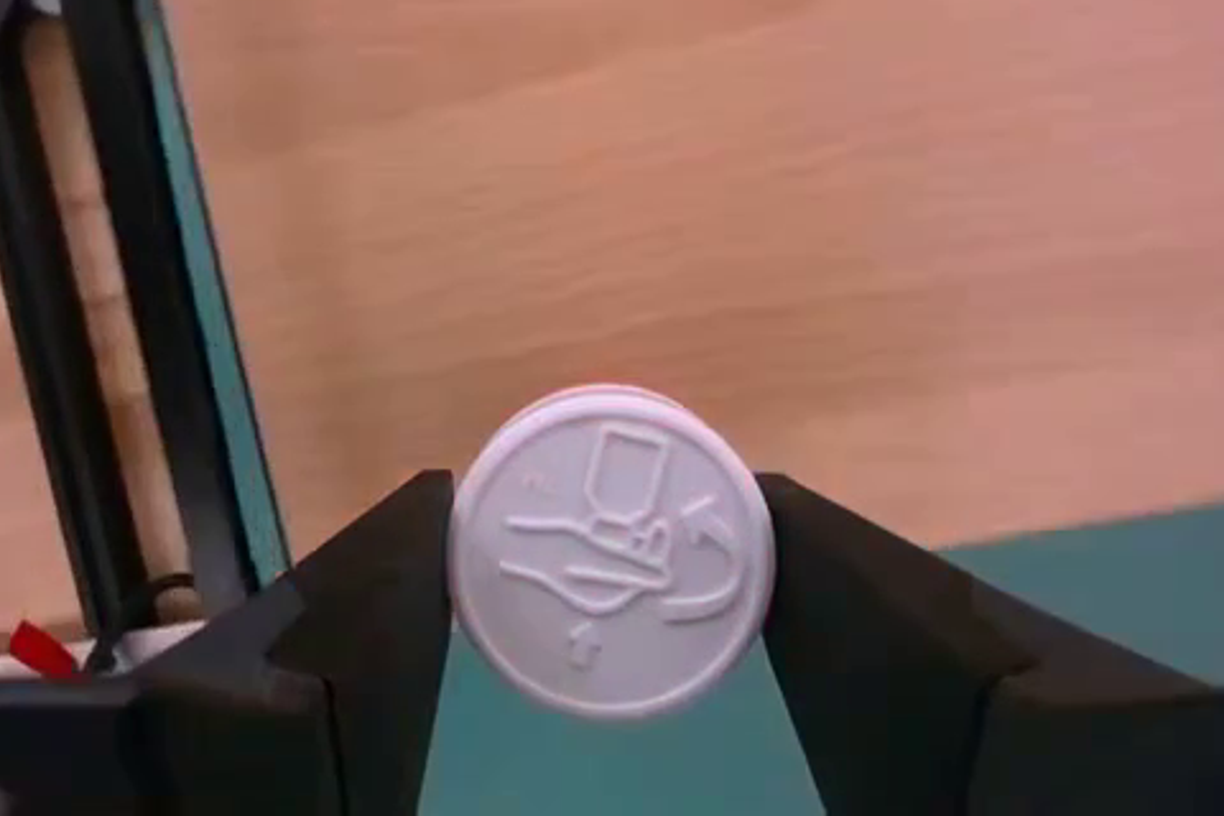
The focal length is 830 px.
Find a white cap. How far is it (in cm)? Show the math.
Position in the image: (725, 567)
Edge pixels: (492, 436), (726, 670)
Span in the image = sqrt((726 - 492)**2 + (670 - 436)**2) = 331 px
Real span ~ 3.6 cm
Depth = focal length * real span / span in the image = 830 * 3.6 / 331 = 9.0 cm
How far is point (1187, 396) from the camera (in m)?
0.188
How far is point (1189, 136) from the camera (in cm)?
18.5
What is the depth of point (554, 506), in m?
0.092
